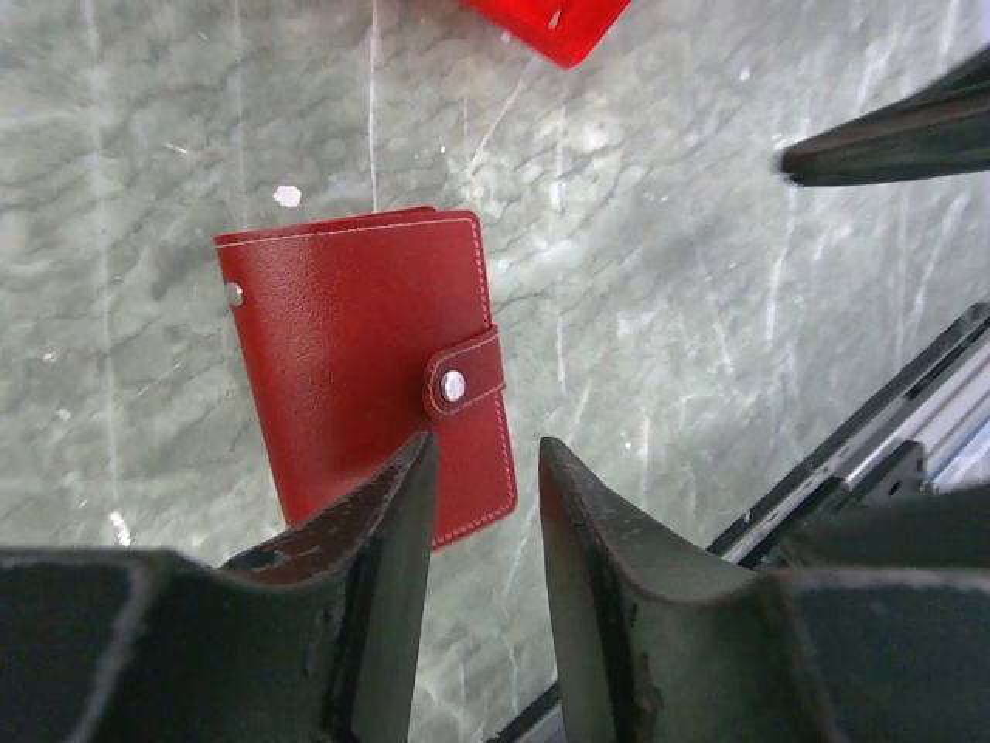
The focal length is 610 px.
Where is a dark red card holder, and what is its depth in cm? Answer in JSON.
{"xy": [368, 333], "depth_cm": 17.4}
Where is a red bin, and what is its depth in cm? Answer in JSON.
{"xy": [562, 30], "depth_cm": 18.2}
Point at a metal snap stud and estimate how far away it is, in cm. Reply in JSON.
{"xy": [452, 383], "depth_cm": 18.5}
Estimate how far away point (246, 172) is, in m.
0.17
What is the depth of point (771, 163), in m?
0.30
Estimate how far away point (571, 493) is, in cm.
10.5
